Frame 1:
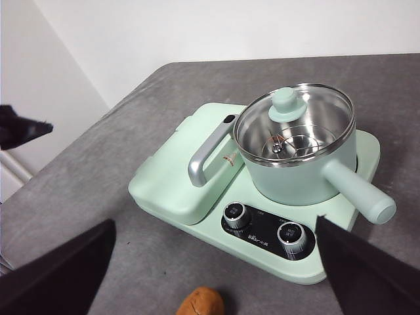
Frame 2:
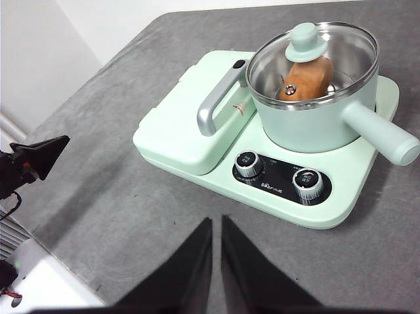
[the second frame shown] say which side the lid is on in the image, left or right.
Right.
